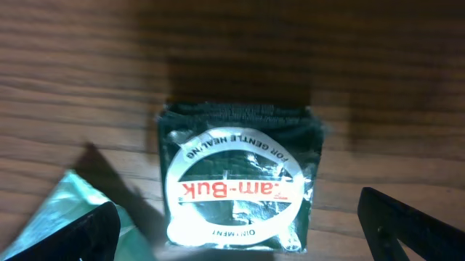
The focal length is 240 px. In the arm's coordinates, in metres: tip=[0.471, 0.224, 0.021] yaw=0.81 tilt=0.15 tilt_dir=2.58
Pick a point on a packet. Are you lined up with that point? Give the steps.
Packet: pixel (241, 149)
Spot straight below the gripper: (230, 208)
Error right in the picture ≈ 0.003 m
Error up in the picture ≈ 0.027 m
Picture right, in the arm's axes = (cos(yaw), sin(yaw)) = (cos(0.81), sin(0.81)) = (0.689, 0.724)
Picture up, in the arm's axes = (-sin(yaw), cos(yaw)) = (-0.724, 0.689)
Move = error right × picture right + error up × picture up = 0.003 × (0.689, 0.724) + 0.027 × (-0.724, 0.689) = (-0.017, 0.021) m
Goal = tip + move = (0.471, 0.224) + (-0.017, 0.021) = (0.454, 0.245) m
Distance to move = √((-0.017)² + 0.021²) = 0.027 m
Lined up (within 0.02 m)? 0.027 ≥ 0.02, so no
